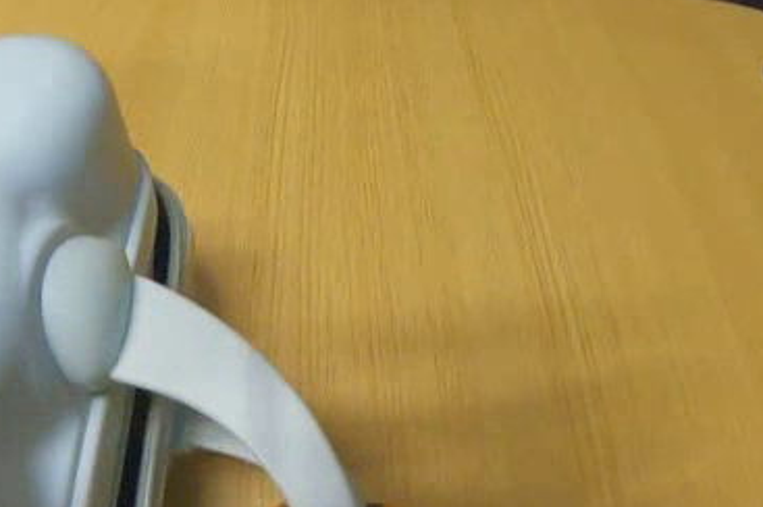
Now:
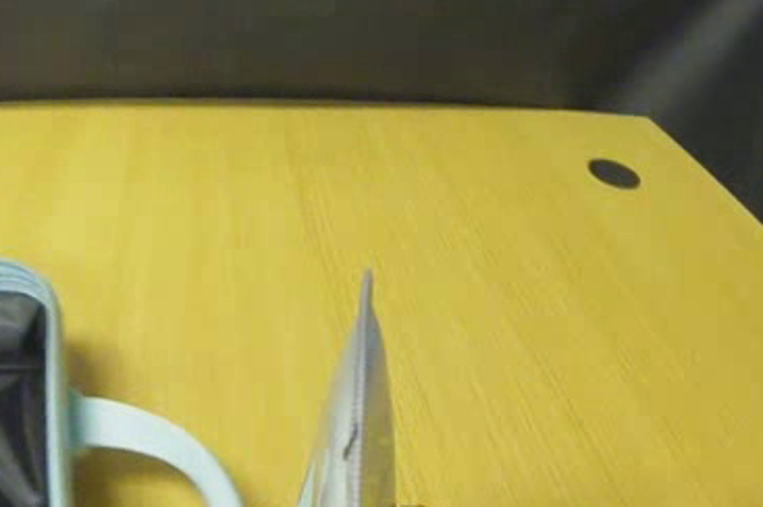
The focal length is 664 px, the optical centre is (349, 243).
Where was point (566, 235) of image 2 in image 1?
[744, 147]
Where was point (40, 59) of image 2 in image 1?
out of view
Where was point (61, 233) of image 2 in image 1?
[187, 91]
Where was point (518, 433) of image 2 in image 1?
[698, 372]
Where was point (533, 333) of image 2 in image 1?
[714, 257]
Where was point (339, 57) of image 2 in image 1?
out of view
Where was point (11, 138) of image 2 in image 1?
out of view
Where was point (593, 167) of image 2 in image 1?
out of view
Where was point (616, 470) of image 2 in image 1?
out of view
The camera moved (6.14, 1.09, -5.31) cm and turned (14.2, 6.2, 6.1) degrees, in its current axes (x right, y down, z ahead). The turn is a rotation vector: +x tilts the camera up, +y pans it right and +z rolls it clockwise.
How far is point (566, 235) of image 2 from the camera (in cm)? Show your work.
Match in image 1: (744, 147)
Lens distortion: too large to triangulate
Depth by eye ~ 50.7 cm
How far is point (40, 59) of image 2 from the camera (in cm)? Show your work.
Match in image 1: out of view, so can't triangulate
Depth by eye ~ 53.9 cm
